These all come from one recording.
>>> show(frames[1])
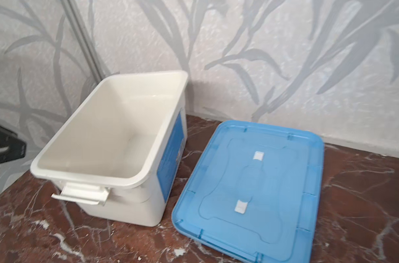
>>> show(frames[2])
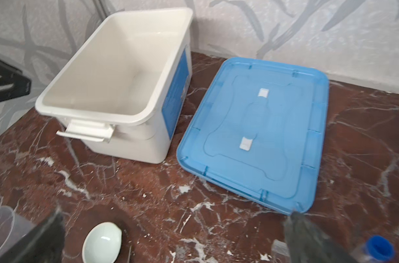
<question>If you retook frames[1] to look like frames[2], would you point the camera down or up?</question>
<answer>down</answer>
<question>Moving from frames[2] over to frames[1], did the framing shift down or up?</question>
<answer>up</answer>
